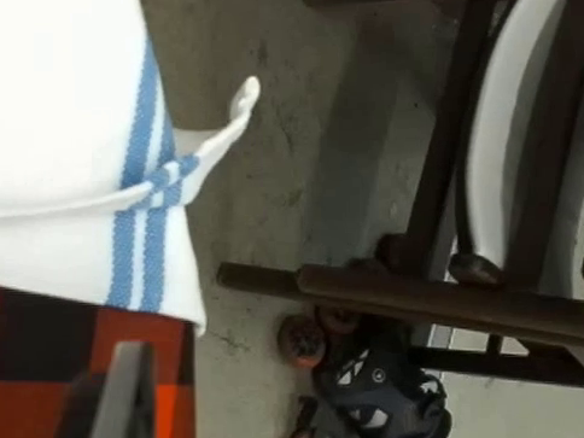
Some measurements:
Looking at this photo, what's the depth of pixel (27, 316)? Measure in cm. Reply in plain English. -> Relative to the camera, pixel (27, 316) sits at a depth of 27.9 cm.
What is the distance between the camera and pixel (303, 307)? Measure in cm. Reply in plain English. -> Pixel (303, 307) sits 151.0 cm from the camera.
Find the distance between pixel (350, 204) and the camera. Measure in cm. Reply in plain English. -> Seen from the camera, pixel (350, 204) lies at a depth of 155.3 cm.
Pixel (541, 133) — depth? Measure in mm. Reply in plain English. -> Pixel (541, 133) has a depth from the camera of 1134 mm.
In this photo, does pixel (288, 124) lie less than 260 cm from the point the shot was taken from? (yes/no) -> yes
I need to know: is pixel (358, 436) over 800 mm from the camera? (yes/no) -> yes
